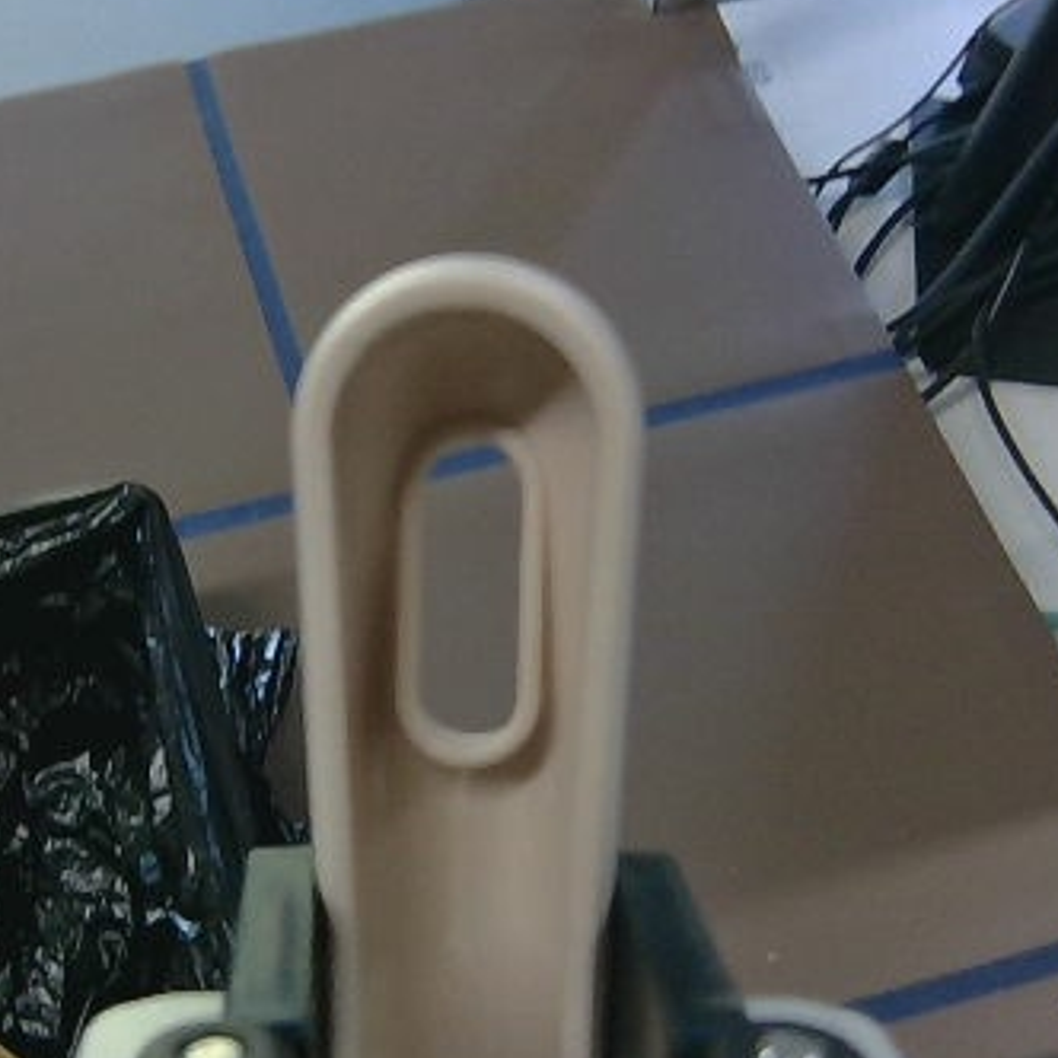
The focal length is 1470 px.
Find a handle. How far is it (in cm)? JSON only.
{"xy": [466, 842], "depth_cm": 15.8}
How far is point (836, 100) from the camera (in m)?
0.689
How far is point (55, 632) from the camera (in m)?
0.484
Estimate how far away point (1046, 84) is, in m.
0.567
